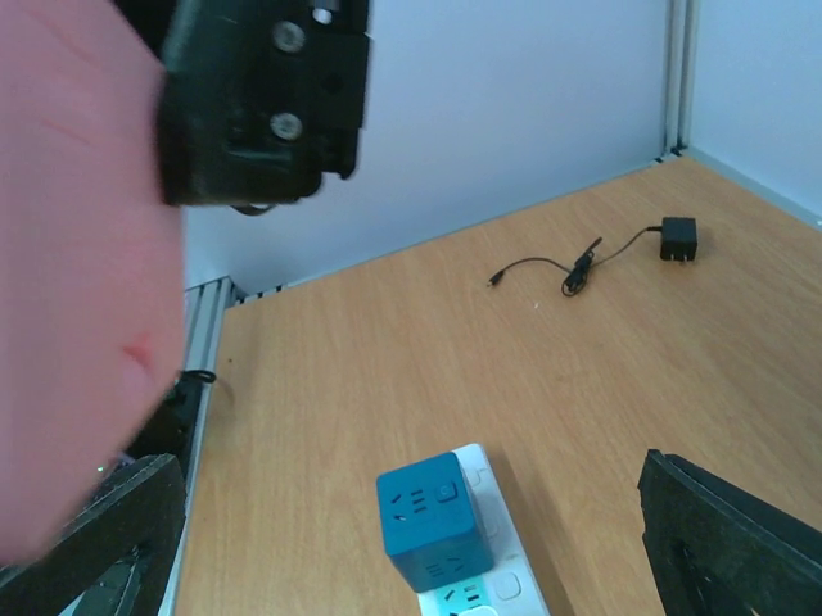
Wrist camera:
Q: I need the width of the small black adapter @ (677, 247). Report lengths in centimeters. Answer in a sentence.
A: To grasp the small black adapter @ (677, 247), the gripper must open about 3.4 cm.
Q: which one is more distant the power strip @ (506, 590) or the small black adapter @ (677, 247)
Answer in a sentence.
A: From the camera's viewpoint, the farther of the power strip @ (506, 590) and the small black adapter @ (677, 247) is the small black adapter.
Q: distance the power strip @ (506, 590) and the small black adapter @ (677, 247)
Report lengths in centimeters. Answer in a sentence.
A: The vector from the power strip @ (506, 590) to the small black adapter @ (677, 247) has a length of 40.4 cm.
